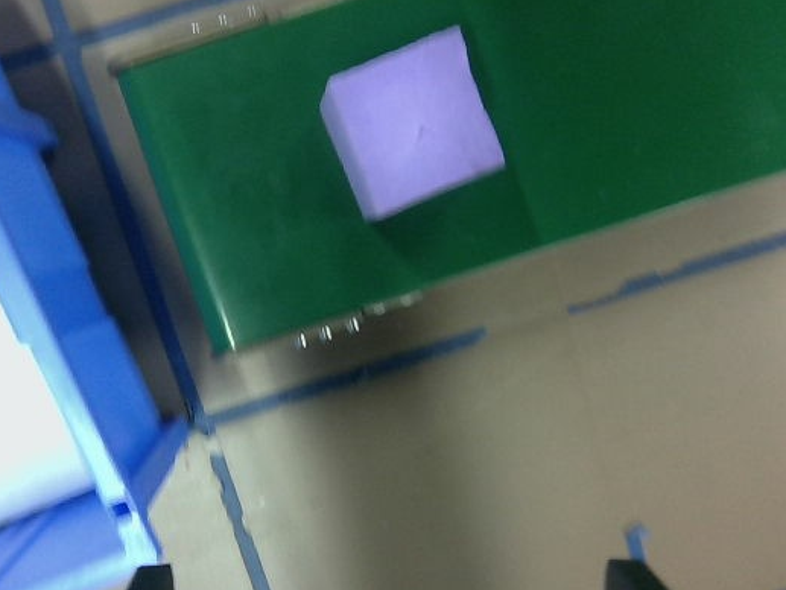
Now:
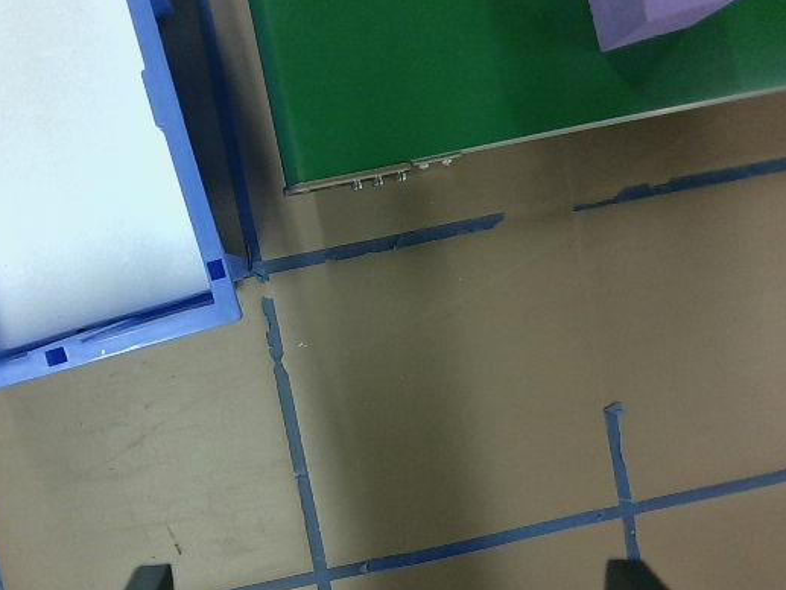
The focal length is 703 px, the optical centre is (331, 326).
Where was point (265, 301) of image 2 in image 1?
[214, 459]
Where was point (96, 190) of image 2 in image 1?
out of view
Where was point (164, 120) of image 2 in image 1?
[29, 334]
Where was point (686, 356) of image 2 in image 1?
[715, 464]
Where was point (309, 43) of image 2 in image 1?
[218, 180]
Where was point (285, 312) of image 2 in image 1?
[239, 466]
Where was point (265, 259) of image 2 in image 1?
[208, 411]
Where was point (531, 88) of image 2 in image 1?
[499, 204]
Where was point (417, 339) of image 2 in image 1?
[397, 480]
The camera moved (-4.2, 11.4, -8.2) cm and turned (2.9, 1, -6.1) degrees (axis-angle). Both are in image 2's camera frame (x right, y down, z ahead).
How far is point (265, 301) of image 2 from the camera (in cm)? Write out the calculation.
In image 1: (214, 459)
Lens distortion: small
Corrected for the turn = (214, 459) rotated by (-2.9, -1, 6.1) degrees = (184, 483)
Parallax in y = 483 − 301 = 182 px
Pixels from centre = 483 − 326 = 157 px
Depth = (focal length × move down − pixels from centre × move ahead) ÷ parallax = (703 × 11.4 − 157 × (-8.2)) ÷ 182 = (8014.2 − (-1287.4)) ÷ 182 = 9301.6 ÷ 182 = 51.1 cm
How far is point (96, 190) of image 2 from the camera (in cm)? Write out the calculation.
In image 1: out of view, so can't triangulate
Estimated depth ≈ 47.5 cm
